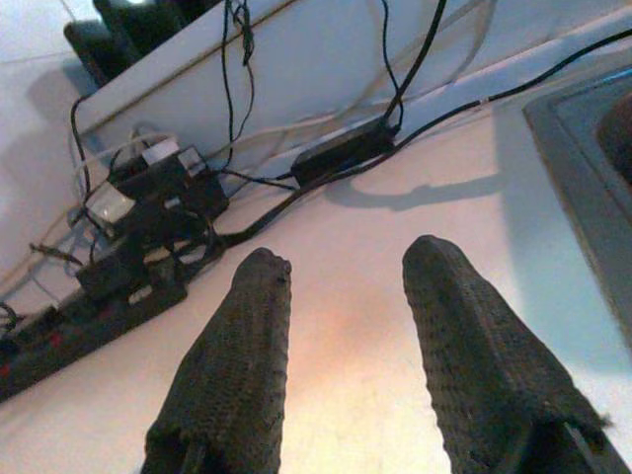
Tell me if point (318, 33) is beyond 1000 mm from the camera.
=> no
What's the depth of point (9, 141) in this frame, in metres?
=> 0.562 m
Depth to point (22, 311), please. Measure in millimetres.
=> 525 mm
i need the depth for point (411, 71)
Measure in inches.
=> 16.0 in
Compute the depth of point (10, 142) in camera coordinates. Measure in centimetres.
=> 56.2 cm
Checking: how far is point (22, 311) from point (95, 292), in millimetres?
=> 249 mm
